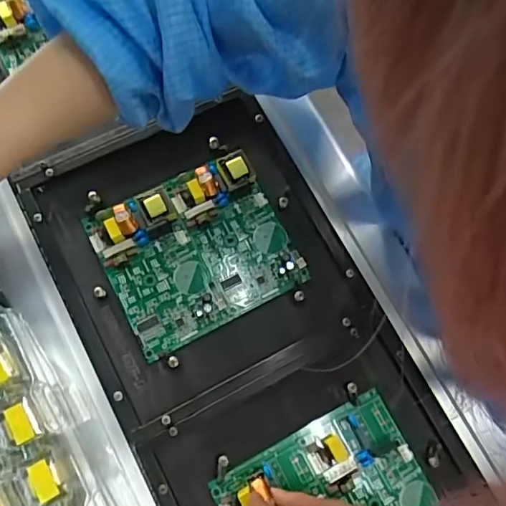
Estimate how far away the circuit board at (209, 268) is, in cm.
43.6
